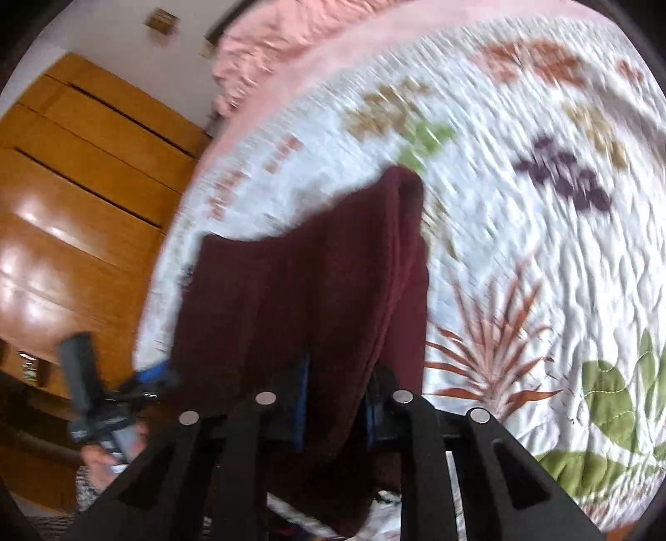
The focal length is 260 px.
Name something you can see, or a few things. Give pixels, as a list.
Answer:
- pants [312,291]

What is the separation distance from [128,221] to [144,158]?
0.57 m

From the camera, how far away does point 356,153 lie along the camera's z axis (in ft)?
0.86

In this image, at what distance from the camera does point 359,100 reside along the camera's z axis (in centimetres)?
30.4

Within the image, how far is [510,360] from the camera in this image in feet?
0.38

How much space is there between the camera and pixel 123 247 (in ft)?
4.38

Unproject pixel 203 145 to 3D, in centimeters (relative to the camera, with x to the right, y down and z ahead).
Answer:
(-121.7, -129.8, 191.8)

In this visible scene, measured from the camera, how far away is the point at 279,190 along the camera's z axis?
33.0 cm

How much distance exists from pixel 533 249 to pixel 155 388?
0.32m

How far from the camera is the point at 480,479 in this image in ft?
0.14

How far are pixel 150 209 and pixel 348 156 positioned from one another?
193.7 centimetres

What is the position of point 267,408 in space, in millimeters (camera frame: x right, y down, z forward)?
(-21, 40, 73)

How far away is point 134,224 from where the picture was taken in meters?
1.41

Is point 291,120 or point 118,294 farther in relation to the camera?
point 118,294

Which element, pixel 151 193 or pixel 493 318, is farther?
pixel 151 193

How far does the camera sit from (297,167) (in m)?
0.33

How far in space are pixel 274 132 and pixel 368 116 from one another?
0.841 feet

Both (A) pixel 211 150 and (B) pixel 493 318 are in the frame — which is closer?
(B) pixel 493 318
